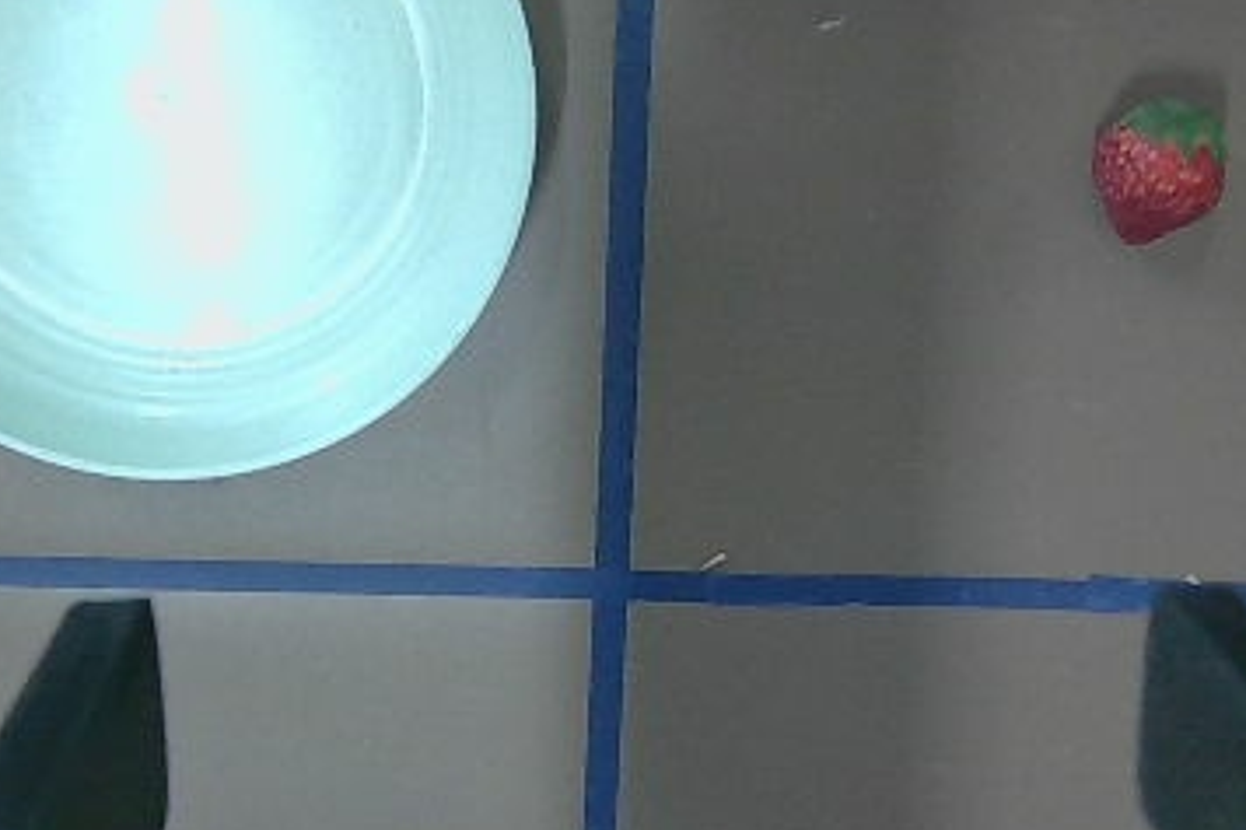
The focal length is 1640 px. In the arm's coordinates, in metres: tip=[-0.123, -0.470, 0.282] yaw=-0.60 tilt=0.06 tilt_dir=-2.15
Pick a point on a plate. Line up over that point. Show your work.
Plate: at (141, 75)
Spot straight below the gripper: (597, 97)
Offset right in the picture ~ -0.119 m
Offset up in the picture ~ 0.009 m
Picture right, in the arm's axes = (cos(yaw), sin(yaw)) = (cos(-0.60), sin(-0.60)) = (0.825, -0.565)
Picture up, in the arm's axes = (-sin(yaw), cos(yaw)) = (0.565, 0.825)
Move = offset right * picture right + offset up * picture up = -0.119 * (0.825, -0.565) + 0.009 * (0.565, 0.825) = (-0.093, 0.075) m
Target = tip + move = (-0.123, -0.470) + (-0.093, 0.075) = (-0.216, -0.395) m
Length of the move = sqrt((-0.093)**2 + 0.075**2) = 0.119 m
Lined up already (within 0.02 m)? 0.119 >= 0.02, so no
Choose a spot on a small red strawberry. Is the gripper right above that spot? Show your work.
Small red strawberry: at (1160, 155)
Spot straight below the gripper: (597, 97)
Offset right in the picture ~ 0.141 m
Offset up in the picture ~ -0.014 m
Picture right, in the arm's axes = (cos(yaw), sin(yaw)) = (cos(-0.60), sin(-0.60)) = (0.825, -0.565)
Picture up, in the arm's axes = (-sin(yaw), cos(yaw)) = (0.565, 0.825)
Move = offset right * picture right + offset up * picture up = 0.141 * (0.825, -0.565) + (-0.014) * (0.565, 0.825) = (0.108, -0.091) m
Target = tip + move = (-0.123, -0.470) + (0.108, -0.091) = (-0.015, -0.561) m
Length of the move = sqrt(0.108**2 + (-0.091)**2) = 0.141 m
Lined up (within 0.02 m)? 0.141 >= 0.02, so no
